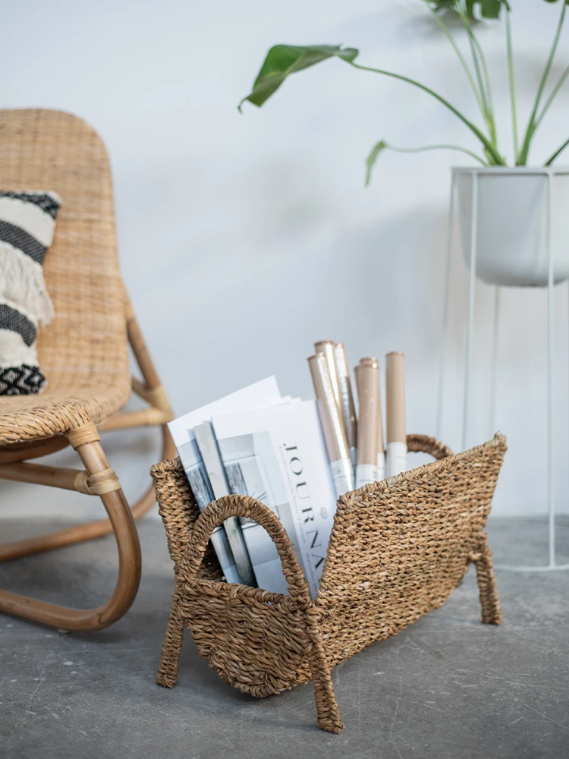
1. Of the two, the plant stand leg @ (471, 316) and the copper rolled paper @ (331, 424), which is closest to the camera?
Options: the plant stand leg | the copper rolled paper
the copper rolled paper
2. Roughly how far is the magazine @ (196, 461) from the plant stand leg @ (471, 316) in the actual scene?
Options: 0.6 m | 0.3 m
0.6 m
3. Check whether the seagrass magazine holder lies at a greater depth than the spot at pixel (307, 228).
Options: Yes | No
No
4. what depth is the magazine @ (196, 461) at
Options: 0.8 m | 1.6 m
1.6 m
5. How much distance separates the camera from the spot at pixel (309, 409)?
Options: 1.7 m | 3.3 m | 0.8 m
1.7 m
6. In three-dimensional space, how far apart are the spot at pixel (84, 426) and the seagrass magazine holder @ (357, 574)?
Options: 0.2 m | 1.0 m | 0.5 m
0.5 m
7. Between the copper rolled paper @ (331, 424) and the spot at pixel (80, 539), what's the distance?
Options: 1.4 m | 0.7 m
0.7 m
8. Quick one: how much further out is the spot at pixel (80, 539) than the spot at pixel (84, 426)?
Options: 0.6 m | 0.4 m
0.4 m
